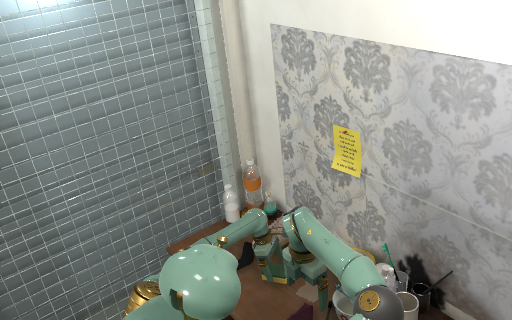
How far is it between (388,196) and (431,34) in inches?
21.26

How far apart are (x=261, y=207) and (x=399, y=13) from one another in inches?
42.27

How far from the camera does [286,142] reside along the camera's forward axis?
1846 mm

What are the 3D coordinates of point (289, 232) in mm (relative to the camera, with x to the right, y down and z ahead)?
(76, 165, 1069)

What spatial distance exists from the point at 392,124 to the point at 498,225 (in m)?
0.389

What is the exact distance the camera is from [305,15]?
4.922 feet

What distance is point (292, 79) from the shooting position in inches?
65.83

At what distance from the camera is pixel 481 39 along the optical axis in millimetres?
1067

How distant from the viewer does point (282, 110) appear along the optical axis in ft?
5.871

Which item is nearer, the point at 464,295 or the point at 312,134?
the point at 464,295

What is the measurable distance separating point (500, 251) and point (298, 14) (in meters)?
0.918

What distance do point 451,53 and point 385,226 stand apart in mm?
637

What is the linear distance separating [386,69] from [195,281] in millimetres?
820

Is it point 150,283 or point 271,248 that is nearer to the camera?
point 150,283

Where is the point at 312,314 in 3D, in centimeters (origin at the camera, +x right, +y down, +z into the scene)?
(18.2, 49.6, 151.2)

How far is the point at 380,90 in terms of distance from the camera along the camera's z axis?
53.64 inches

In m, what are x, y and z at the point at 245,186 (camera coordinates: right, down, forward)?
(-0.045, 0.113, 2.004)

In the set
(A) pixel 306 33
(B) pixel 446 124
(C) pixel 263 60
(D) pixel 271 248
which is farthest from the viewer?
(C) pixel 263 60

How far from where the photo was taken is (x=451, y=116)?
1.203 m

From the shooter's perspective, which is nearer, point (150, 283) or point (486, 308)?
point (150, 283)

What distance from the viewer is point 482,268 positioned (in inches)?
51.18

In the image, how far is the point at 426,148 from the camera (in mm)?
1305

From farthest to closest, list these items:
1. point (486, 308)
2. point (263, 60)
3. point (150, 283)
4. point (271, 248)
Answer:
1. point (263, 60)
2. point (271, 248)
3. point (486, 308)
4. point (150, 283)
